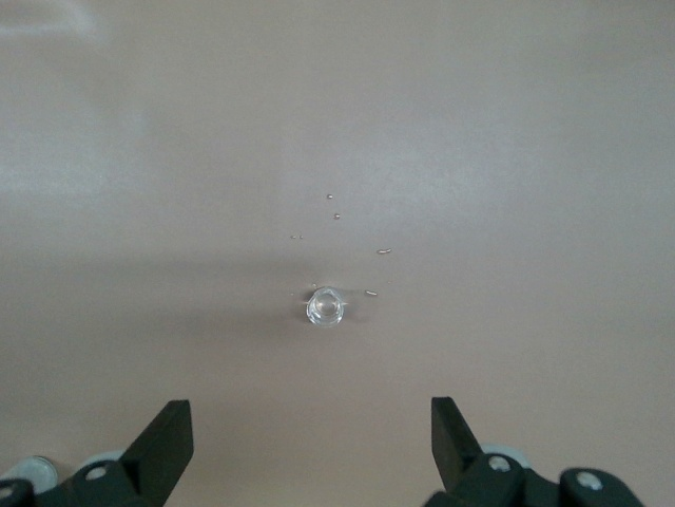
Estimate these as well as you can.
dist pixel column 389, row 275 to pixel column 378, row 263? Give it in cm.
2.6
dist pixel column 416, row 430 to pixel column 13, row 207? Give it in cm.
71.9
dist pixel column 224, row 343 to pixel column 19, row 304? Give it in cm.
32.8
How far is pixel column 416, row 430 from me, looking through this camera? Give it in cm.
65.4
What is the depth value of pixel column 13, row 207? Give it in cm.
62.1
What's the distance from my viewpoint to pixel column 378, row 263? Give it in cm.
62.9
